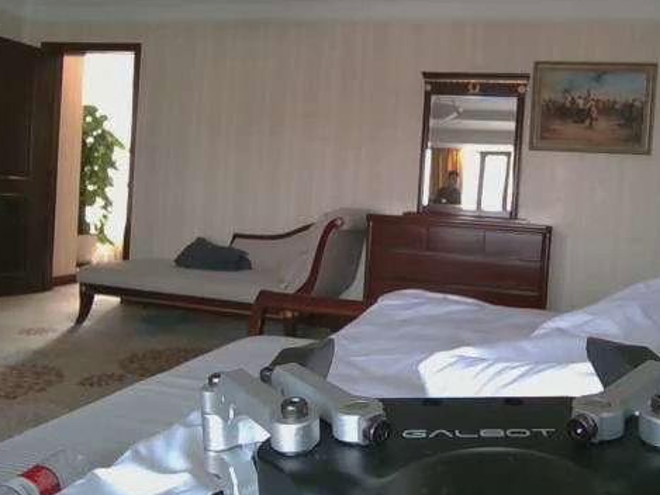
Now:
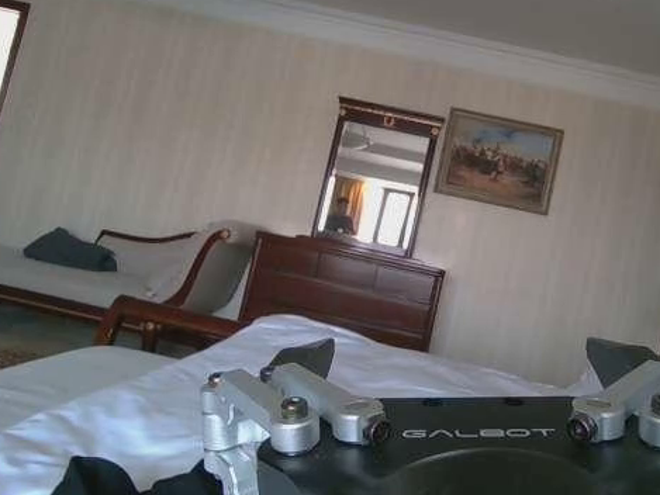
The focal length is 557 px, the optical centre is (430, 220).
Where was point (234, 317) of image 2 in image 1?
[359, 297]
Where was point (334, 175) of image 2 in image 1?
[429, 148]
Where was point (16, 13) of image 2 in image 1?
[131, 54]
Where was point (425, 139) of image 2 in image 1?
[513, 99]
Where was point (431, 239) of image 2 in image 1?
[533, 197]
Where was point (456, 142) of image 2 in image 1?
[545, 96]
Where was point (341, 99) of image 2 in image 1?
[424, 74]
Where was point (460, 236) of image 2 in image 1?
[563, 190]
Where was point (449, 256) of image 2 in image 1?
[554, 211]
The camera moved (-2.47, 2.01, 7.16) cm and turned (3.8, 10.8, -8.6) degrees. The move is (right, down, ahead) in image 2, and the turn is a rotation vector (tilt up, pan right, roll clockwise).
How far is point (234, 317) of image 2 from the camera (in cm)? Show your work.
Match in image 1: (359, 297)
Lens distortion: small
With the camera's turn undone = (359, 297) rotated by (-3.8, -10.8, 8.6) degrees = (233, 319)
Disparity in y = 319 - 317 = 2 px, too small to triangulate
Depth ~ 359.8 cm
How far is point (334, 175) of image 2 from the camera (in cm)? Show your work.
Match in image 1: (429, 148)
Lens distortion: small
With the camera's turn undone = (429, 148) rotated by (-3.8, -10.8, 8.6) degrees = (332, 177)
Disparity in x = 332 - 334 = -2 px, too small to triangulate
Depth ~ 376.3 cm
